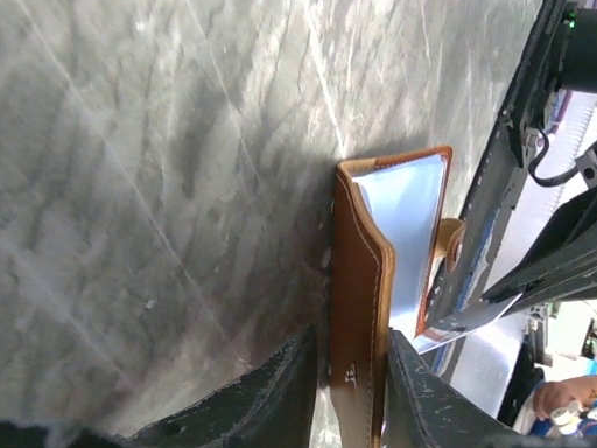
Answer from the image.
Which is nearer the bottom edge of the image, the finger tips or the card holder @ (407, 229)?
the finger tips
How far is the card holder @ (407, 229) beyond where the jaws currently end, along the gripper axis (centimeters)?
7.9
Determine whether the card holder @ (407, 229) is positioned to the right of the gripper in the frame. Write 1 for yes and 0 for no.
1
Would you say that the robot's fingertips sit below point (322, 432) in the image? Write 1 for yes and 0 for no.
0
